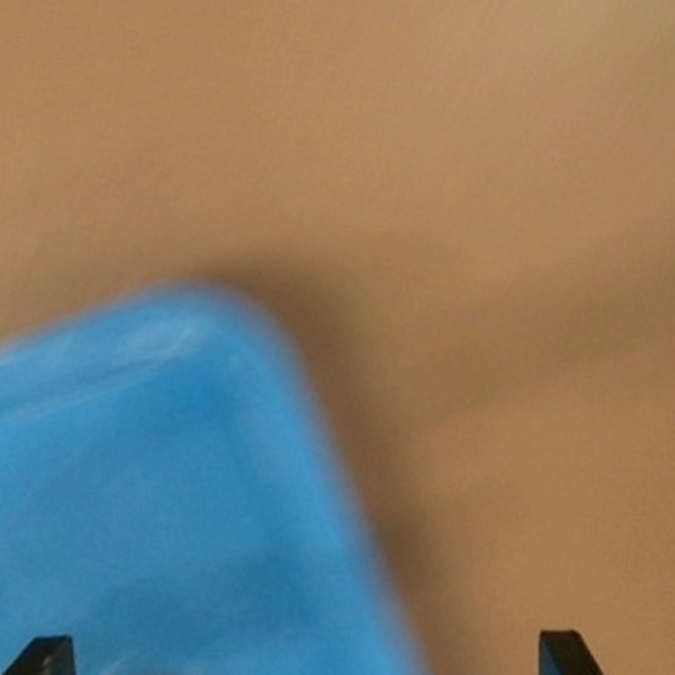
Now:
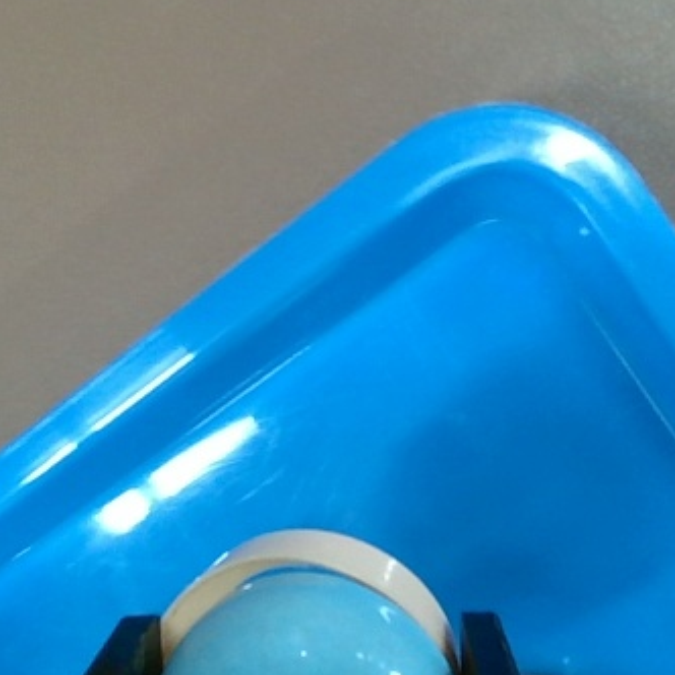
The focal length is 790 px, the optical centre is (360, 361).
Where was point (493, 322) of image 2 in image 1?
[155, 438]
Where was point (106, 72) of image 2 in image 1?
out of view
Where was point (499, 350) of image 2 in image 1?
[156, 460]
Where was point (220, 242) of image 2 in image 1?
out of view
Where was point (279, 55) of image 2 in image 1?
[19, 179]
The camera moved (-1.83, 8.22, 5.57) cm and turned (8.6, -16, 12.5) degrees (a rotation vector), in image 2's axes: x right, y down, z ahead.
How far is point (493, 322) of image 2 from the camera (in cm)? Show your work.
In image 1: (155, 438)
Lens distortion: small
Corrected for the turn = (155, 438) rotated by (-8.6, 16, -12.5) degrees = (411, 575)
Disparity in y = 575 - 322 = 253 px
Pixels from centre = 575 - 361 = 214 px
Depth = (focal length * move down - pixels from centre * move ahead) / disparity = (790 * 8.22 - 214 * 5.57) / 253 = (6493.8 - 1191.98) / 253 = 5301.82 / 253 = 21.0 cm
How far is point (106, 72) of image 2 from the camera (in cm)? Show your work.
In image 1: out of view, so can't triangulate
Estimated depth: about 22.7 cm
